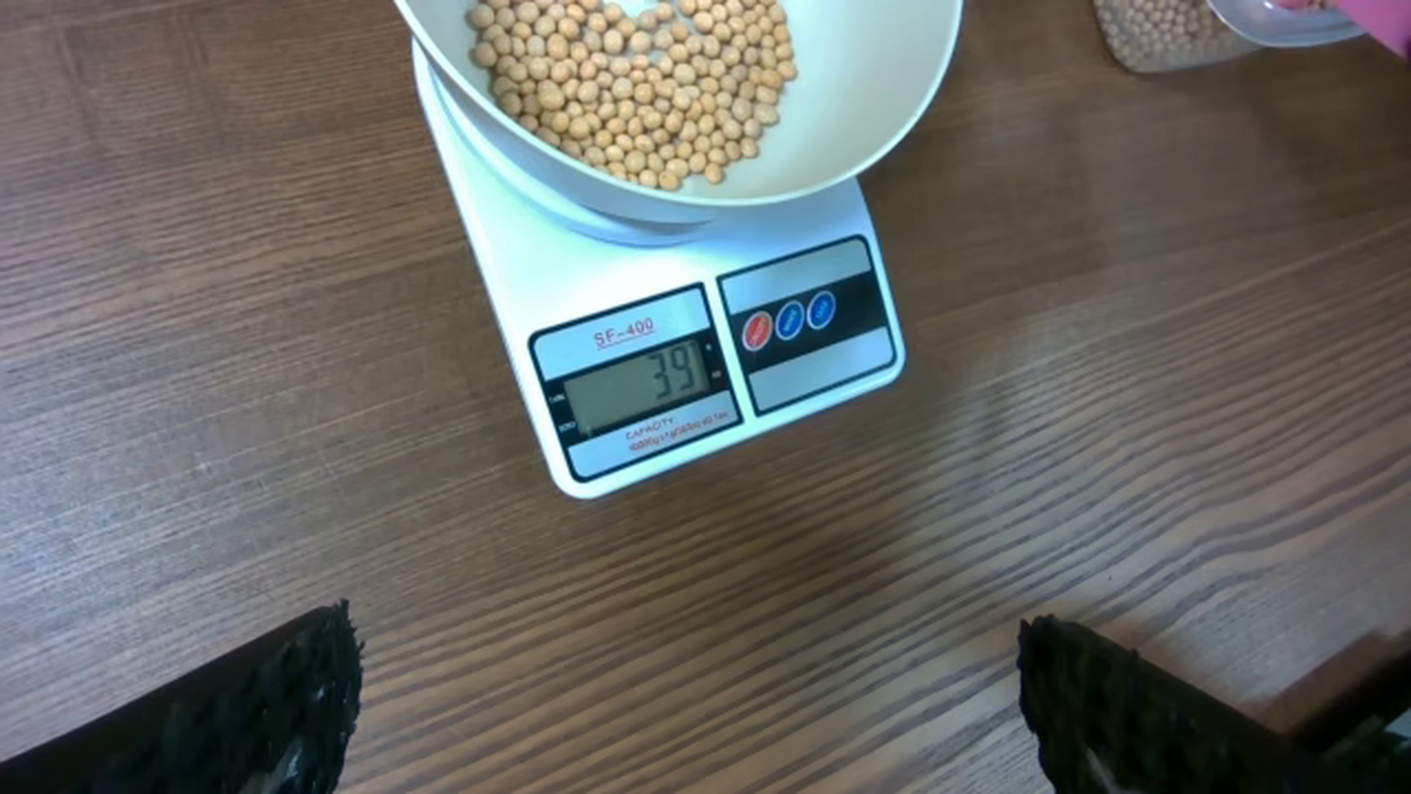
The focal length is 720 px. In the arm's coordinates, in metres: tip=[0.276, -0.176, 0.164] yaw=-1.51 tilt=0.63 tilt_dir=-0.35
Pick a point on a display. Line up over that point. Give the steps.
Display: at (644, 384)
Going straight down, the gripper lands at: (571, 539)
Gap right in the picture: about 0.023 m
Gap up in the picture: about 0.057 m
Picture right, in the arm's axes = (cos(yaw), sin(yaw)) = (cos(-1.51), sin(-1.51)) = (0.061, -0.998)
Picture up, in the arm's axes = (-sin(yaw), cos(yaw)) = (0.998, 0.061)
Move = gap right * picture right + gap up * picture up = 0.023 * (0.061, -0.998) + 0.057 * (0.998, 0.061) = (0.058, -0.019) m
Goal = tip + move = (0.276, -0.176) + (0.058, -0.019) = (0.334, -0.195) m
Distance to move = sqrt(0.058^2 + (-0.019)^2) = 0.061 m
Already lined up (within 0.02 m)? 0.061 >= 0.02, so no
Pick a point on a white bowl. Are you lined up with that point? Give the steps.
White bowl: at (874, 47)
Going straight down, the gripper lands at: (571, 539)
Gap right in the picture: about 0.086 m
Gap up in the picture: about 0.164 m
Picture right, in the arm's axes = (cos(yaw), sin(yaw)) = (cos(-1.51), sin(-1.51)) = (0.061, -0.998)
Picture up, in the arm's axes = (-sin(yaw), cos(yaw)) = (0.998, 0.061)
Move = gap right * picture right + gap up * picture up = 0.086 * (0.061, -0.998) + 0.164 * (0.998, 0.061) = (0.169, -0.076) m
Goal = tip + move = (0.276, -0.176) + (0.169, -0.076) = (0.445, -0.252) m
Distance to move = sqrt(0.169^2 + (-0.076)^2) = 0.185 m
Lined up (within 0.02 m)? 0.185 >= 0.02, so no
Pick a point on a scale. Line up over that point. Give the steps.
Scale: at (697, 331)
Going straight down, the gripper lands at: (571, 539)
Gap right in the picture: about 0.042 m
Gap up in the picture: about 0.077 m
Picture right, in the arm's axes = (cos(yaw), sin(yaw)) = (cos(-1.51), sin(-1.51)) = (0.061, -0.998)
Picture up, in the arm's axes = (-sin(yaw), cos(yaw)) = (0.998, 0.061)
Move = gap right * picture right + gap up * picture up = 0.042 * (0.061, -0.998) + 0.077 * (0.998, 0.061) = (0.079, -0.037) m
Goal = tip + move = (0.276, -0.176) + (0.079, -0.037) = (0.355, -0.213) m
Distance to move = sqrt(0.079^2 + (-0.037)^2) = 0.087 m
Already lined up (within 0.02 m)? 0.087 >= 0.02, so no
